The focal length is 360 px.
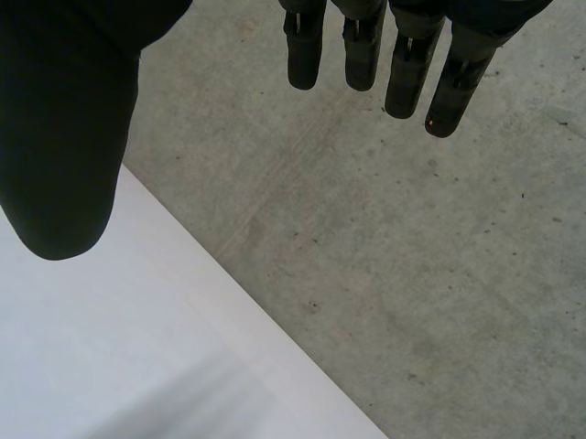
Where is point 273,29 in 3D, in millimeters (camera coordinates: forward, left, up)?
(711, 33, 371)

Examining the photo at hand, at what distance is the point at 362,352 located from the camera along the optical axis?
63.5cm

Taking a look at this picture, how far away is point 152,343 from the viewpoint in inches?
16.54

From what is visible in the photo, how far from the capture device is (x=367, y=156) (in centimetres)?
64.2

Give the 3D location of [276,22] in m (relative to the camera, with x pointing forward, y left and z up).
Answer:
(0.709, 0.027, 0.384)

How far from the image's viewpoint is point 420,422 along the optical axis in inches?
23.56

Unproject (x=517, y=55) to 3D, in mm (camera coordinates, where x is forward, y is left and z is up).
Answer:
(568, -362, 257)

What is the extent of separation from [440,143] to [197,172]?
0.475 meters

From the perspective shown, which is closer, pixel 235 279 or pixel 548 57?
pixel 548 57

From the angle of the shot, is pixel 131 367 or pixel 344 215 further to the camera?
pixel 344 215

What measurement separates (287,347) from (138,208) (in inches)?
14.97

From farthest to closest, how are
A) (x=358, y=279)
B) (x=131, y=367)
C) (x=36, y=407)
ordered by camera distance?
(x=358, y=279) > (x=131, y=367) > (x=36, y=407)

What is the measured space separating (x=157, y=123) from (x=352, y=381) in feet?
2.176

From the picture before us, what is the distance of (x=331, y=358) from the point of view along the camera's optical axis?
65.2 centimetres

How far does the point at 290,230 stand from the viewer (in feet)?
2.252

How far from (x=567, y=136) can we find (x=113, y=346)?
0.681 metres

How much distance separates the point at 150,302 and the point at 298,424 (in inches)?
10.08

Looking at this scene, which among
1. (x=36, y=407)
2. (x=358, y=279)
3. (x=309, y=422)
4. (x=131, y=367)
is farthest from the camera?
(x=358, y=279)

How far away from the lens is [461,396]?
1.900 ft

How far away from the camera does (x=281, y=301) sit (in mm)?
687

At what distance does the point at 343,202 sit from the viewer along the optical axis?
2.146ft

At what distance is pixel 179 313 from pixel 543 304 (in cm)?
54.3
